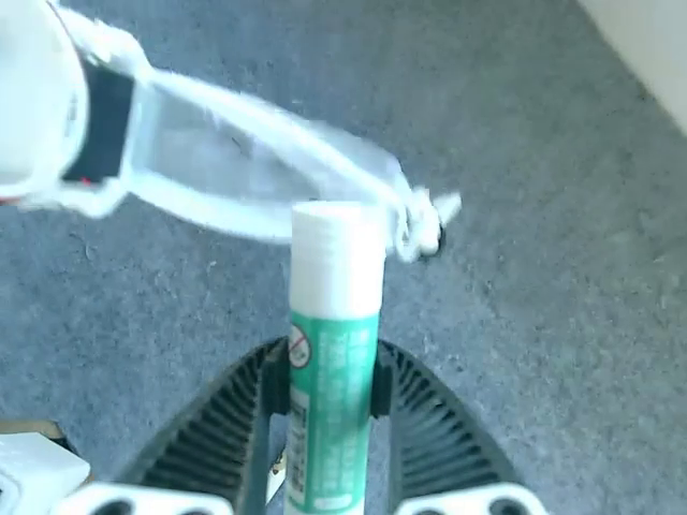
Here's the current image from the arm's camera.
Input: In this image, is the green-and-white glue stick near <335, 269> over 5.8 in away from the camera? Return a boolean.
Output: false
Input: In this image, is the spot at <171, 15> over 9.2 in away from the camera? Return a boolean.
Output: true
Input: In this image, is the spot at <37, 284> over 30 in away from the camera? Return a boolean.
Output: false
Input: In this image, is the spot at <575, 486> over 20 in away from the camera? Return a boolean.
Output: false
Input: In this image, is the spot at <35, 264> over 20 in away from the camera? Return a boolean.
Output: false
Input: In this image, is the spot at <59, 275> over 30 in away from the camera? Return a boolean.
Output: false
